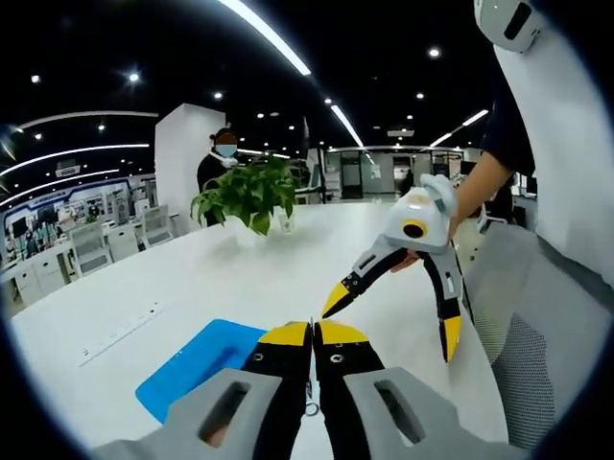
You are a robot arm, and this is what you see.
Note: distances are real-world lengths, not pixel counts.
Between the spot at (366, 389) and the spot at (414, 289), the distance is 37 cm.
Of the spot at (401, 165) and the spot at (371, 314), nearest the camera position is the spot at (371, 314).
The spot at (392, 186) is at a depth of 524 cm.
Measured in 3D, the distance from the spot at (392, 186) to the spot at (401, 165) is 66 cm.
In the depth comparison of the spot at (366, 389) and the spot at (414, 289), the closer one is the spot at (366, 389).
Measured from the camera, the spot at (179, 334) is 26 cm away.
